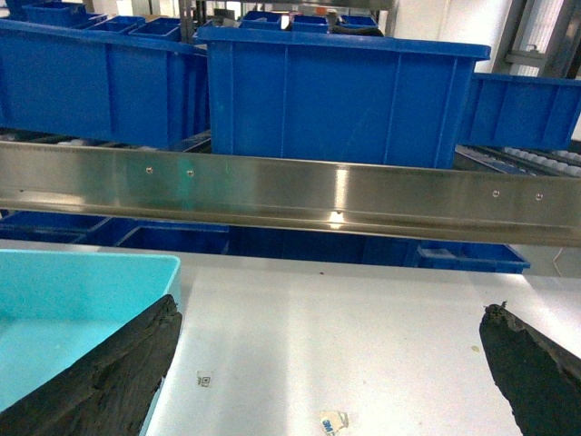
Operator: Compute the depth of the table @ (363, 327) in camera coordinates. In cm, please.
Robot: 46.5
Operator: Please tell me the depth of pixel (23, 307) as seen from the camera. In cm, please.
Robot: 43.0
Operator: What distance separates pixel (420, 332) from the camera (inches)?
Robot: 18.2
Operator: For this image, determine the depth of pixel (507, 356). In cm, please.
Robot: 8.9
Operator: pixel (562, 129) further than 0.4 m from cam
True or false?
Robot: True
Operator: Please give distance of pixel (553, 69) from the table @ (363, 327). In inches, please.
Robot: 38.2
